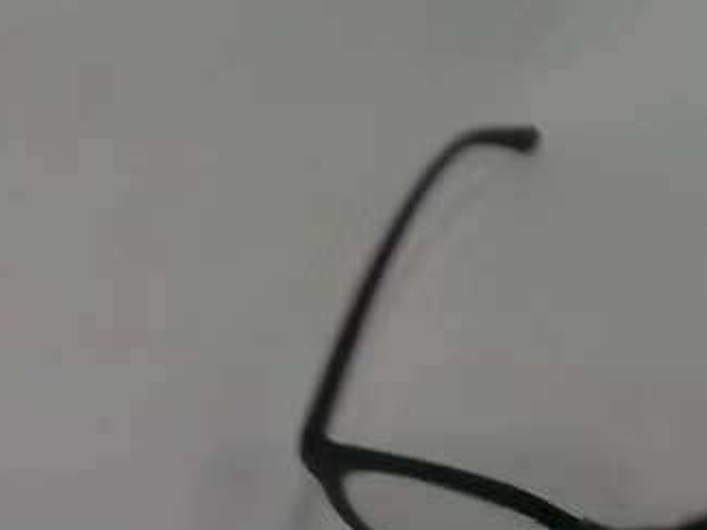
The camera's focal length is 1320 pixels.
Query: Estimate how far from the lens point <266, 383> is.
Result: 35.9 centimetres.
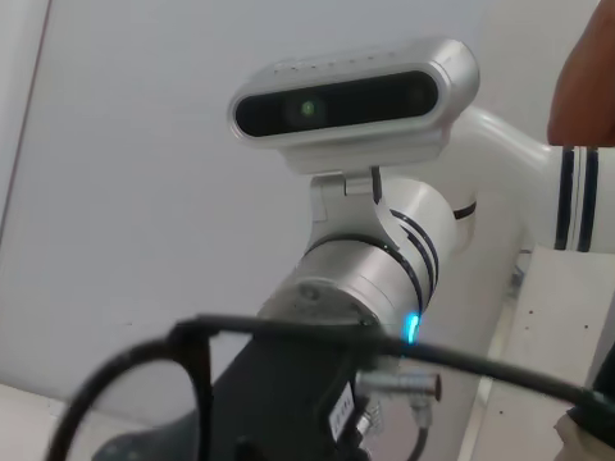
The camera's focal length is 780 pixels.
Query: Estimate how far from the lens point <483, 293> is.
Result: 166.9 centimetres.
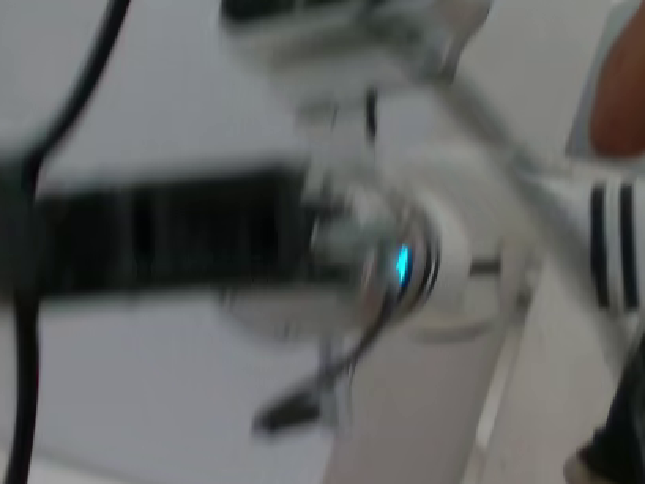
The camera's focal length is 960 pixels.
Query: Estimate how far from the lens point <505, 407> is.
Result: 166.9 centimetres.
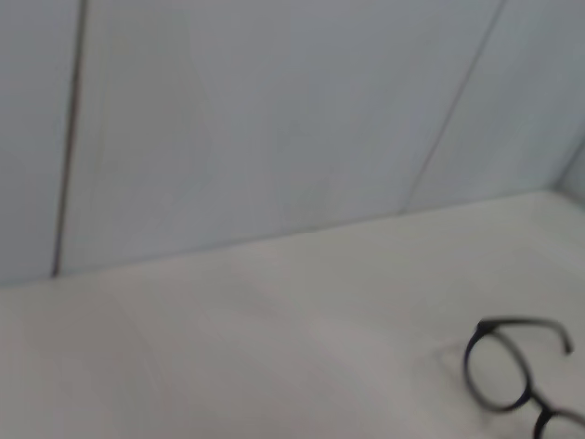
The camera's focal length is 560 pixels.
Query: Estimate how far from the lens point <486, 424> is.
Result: 41.4 centimetres.
